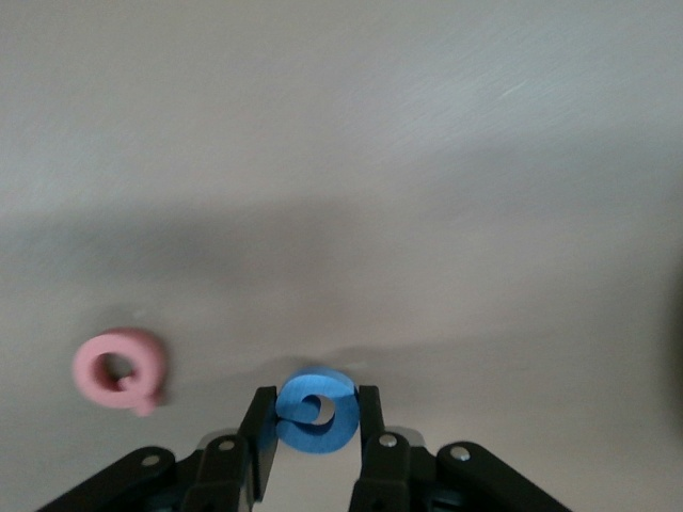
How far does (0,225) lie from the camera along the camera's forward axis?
0.162m

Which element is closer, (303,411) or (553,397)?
(303,411)

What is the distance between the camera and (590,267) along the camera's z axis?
0.564 ft

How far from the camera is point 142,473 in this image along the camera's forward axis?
0.102 meters

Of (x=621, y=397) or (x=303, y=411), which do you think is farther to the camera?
(x=621, y=397)

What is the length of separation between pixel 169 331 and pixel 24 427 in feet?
0.261

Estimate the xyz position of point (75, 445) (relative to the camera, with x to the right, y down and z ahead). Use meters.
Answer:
(-0.119, 0.083, 0.181)

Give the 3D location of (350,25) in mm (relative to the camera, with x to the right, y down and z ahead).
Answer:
(2, -86, 152)

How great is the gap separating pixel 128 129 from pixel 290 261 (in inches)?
3.14

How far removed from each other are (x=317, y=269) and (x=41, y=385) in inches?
5.09

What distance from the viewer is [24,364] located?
0.568 feet

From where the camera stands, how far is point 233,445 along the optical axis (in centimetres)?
11.5

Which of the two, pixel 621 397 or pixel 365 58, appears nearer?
pixel 365 58

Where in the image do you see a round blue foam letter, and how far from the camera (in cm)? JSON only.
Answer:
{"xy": [317, 410], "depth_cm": 15.1}

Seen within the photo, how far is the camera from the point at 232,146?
0.159 metres

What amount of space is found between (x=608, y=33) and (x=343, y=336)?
15.6 centimetres

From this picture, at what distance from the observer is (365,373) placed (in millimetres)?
178

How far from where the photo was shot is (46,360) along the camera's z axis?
17.3 cm
